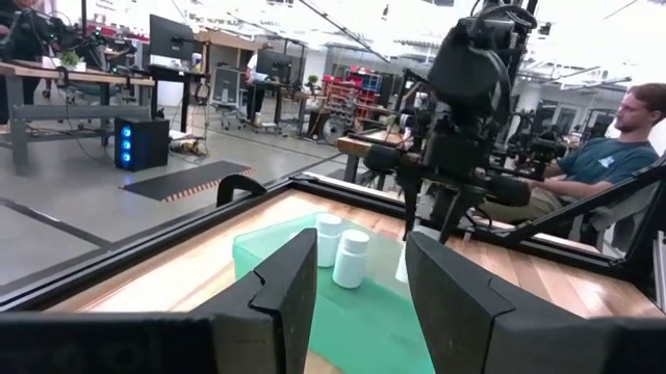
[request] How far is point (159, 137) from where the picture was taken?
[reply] 346 centimeters
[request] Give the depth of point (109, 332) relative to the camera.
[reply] 4 centimeters
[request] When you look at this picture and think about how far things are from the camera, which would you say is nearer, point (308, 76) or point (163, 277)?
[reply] Point (163, 277)
